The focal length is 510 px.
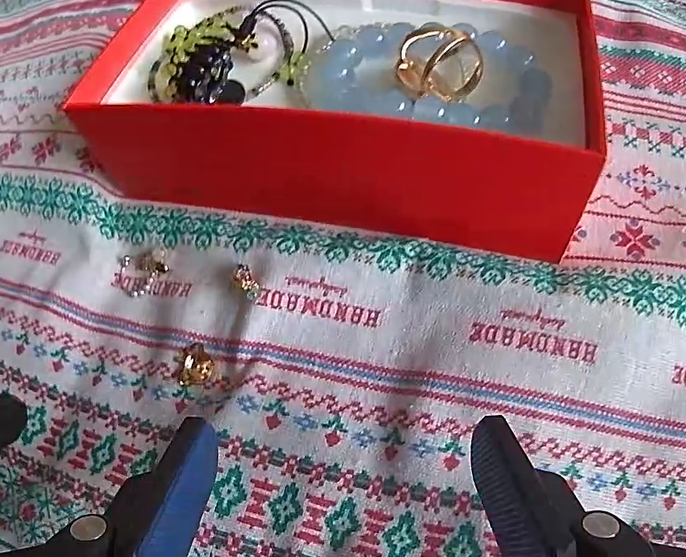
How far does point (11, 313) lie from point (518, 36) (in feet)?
0.760

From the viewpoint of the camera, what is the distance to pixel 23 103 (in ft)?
0.736

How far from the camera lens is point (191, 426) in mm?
104

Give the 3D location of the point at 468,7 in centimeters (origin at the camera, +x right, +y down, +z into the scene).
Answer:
(4.9, -10.7, 17.5)

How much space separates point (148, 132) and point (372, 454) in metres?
0.130

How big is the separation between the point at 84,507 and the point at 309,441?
8.3 cm

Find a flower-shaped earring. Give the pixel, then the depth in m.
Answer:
(197,364), 0.169 m

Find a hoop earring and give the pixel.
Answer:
[143, 268]

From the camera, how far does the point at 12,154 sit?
211mm

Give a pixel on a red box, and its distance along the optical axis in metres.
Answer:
(347, 169), 0.154 metres

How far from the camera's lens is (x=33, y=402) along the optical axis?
0.168 meters

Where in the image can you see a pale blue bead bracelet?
(363, 69)

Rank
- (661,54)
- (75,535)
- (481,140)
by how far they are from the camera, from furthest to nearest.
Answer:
(661,54)
(481,140)
(75,535)

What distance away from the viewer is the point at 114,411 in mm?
165

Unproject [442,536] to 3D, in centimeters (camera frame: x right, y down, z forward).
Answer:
(2.8, 7.4, 13.0)

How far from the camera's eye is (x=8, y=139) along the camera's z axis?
217mm

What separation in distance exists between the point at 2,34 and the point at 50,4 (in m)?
0.048

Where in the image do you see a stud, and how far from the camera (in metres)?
(244, 281), 0.176 metres

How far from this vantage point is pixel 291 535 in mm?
137

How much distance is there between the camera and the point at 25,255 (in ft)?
0.650

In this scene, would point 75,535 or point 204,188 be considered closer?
point 75,535

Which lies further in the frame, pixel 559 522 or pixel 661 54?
pixel 661 54
